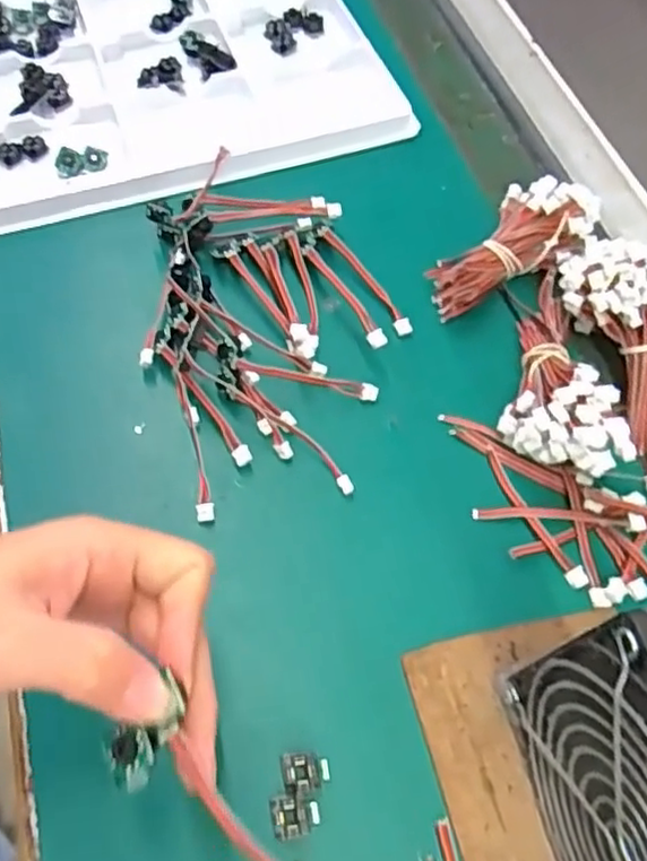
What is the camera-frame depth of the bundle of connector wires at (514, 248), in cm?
39.9
